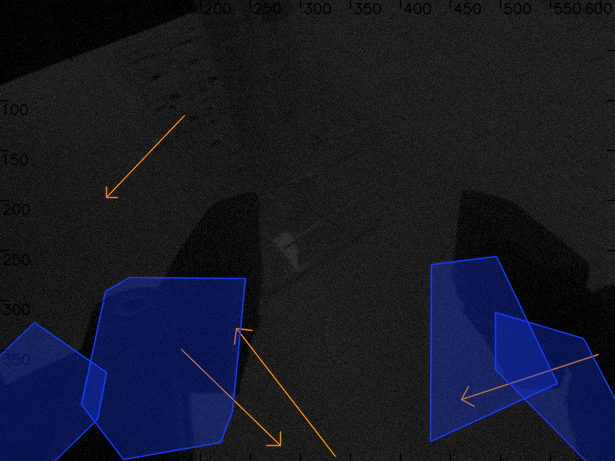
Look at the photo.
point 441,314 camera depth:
223 mm
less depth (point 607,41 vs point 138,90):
Point 138,90
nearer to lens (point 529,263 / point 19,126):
Point 529,263
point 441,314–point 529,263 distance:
156 mm
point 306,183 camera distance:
194 mm
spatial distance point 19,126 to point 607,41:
478 mm
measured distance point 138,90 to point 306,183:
122 mm
